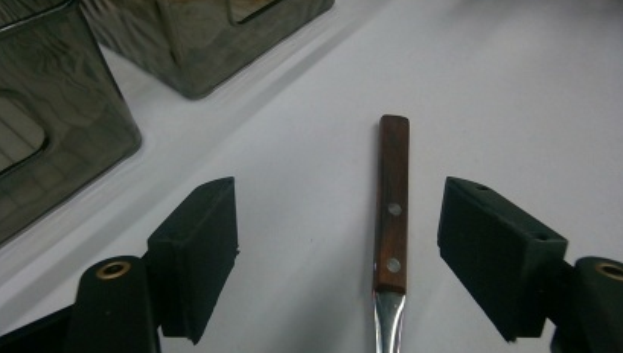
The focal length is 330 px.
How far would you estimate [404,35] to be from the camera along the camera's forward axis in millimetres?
247

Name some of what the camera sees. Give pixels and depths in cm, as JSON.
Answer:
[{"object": "handle", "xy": [392, 201], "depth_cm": 15.3}]

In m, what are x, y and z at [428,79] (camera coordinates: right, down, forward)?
(0.078, -0.064, 0.220)

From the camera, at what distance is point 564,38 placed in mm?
264

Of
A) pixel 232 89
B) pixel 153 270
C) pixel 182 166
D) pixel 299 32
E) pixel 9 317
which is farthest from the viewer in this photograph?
pixel 299 32

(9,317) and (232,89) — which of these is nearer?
(9,317)

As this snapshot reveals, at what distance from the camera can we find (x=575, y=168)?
0.188 meters

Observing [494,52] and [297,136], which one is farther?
[494,52]

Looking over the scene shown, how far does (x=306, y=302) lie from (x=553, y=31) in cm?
29.5

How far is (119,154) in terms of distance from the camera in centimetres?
16.0

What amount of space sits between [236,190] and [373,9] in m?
0.194

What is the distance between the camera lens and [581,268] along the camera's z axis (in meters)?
0.061

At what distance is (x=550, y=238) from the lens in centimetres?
6.4

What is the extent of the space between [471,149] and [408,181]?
47 mm

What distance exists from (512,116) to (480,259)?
0.544 ft

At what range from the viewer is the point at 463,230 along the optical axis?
84 millimetres

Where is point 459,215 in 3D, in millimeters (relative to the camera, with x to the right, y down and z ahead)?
(38, 10, 86)

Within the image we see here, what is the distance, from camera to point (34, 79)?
0.110m
